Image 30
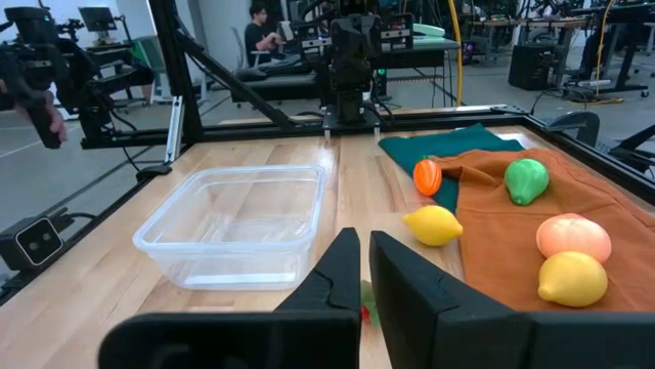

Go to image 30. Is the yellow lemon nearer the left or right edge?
right
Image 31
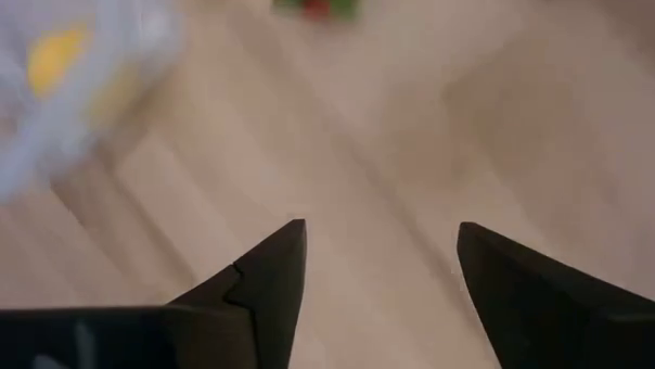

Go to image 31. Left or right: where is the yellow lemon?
left
